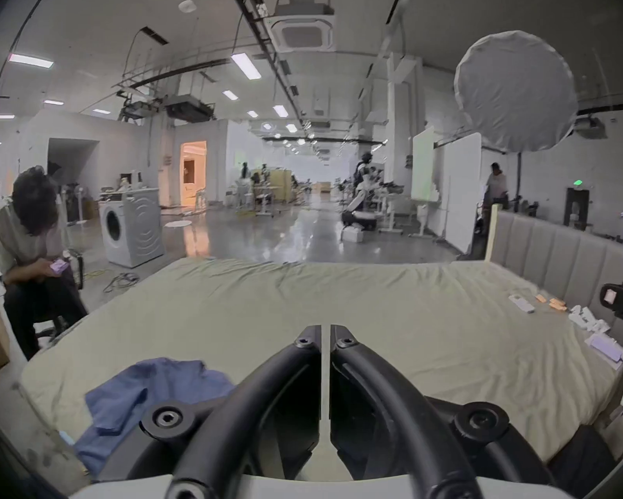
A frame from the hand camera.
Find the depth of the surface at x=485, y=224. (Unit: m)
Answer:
3.791 m
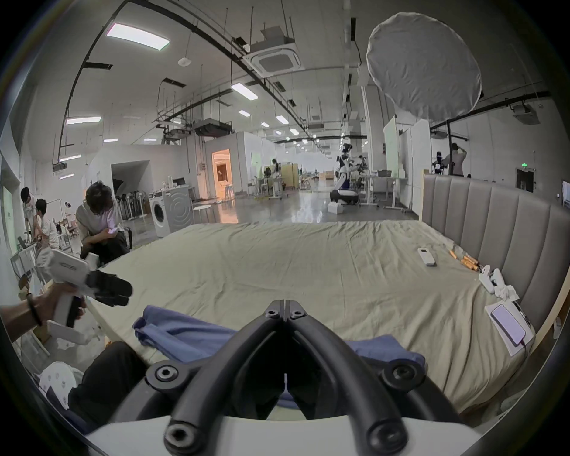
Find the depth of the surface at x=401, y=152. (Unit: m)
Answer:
3.268 m
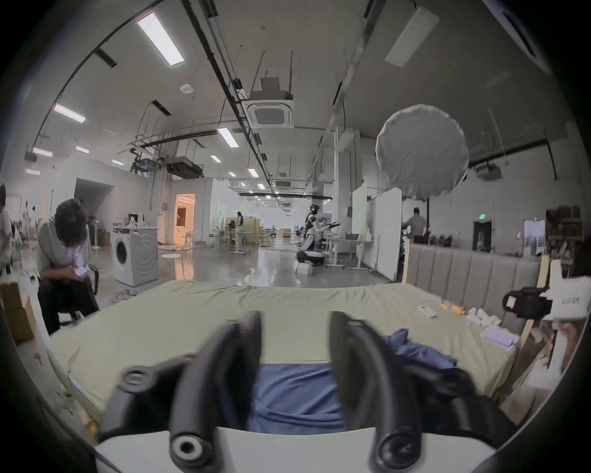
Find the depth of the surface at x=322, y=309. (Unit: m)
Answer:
0.898 m
